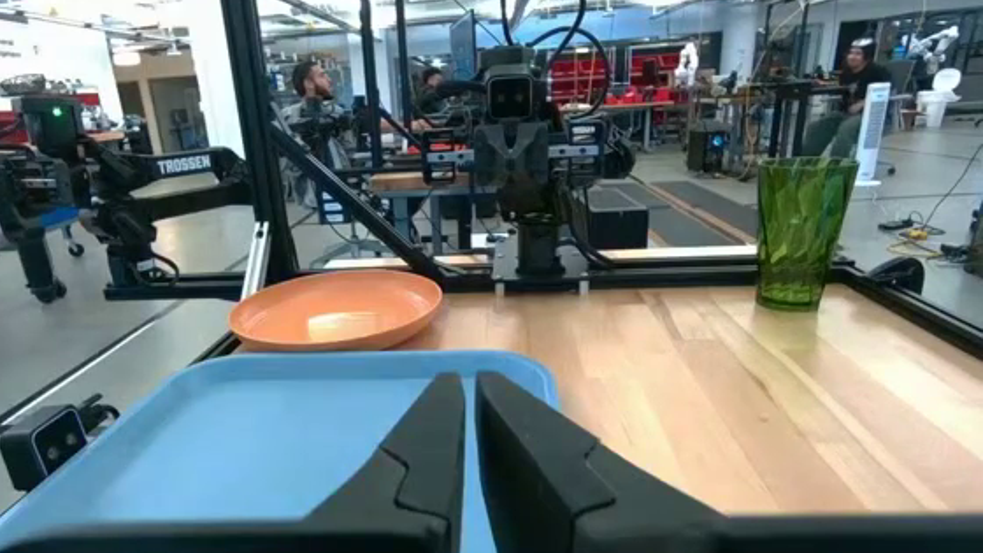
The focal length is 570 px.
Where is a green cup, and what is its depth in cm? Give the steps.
Location: (804, 185)
Endpoints: (806, 310), (808, 159)
Size in pixels = √((808 − 806)² + (310 − 159)²) = 151 px
Actual size ≈ 16.4 cm
Distance = focal length × actual size / size in pixels = 570 × 16.4 / 151 = 61.9 cm
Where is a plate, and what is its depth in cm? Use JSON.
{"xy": [341, 311], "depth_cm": 73.5}
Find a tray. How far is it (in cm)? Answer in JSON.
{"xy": [193, 462], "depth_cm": 43.4}
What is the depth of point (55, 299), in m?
3.947
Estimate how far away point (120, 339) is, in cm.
318.3
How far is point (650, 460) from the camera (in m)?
0.394
